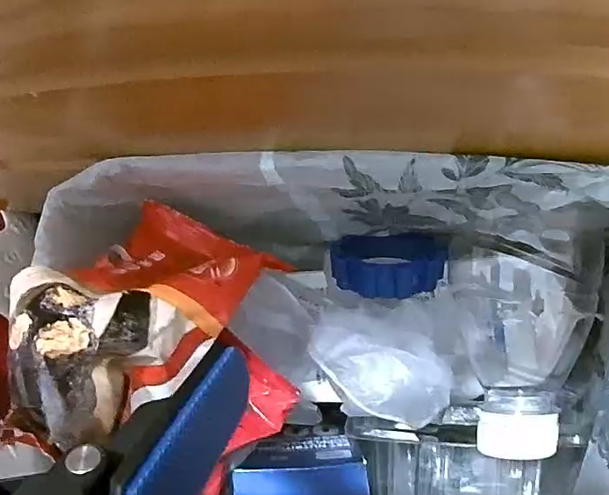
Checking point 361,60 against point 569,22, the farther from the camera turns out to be point 361,60.
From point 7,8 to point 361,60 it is 0.100 m.
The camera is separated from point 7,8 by 0.121 m.
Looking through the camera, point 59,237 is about 0.235 m away.
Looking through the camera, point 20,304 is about 0.184 m away.
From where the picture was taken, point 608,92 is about 0.122 m away.
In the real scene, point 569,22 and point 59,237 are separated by 0.224 m, point to point.
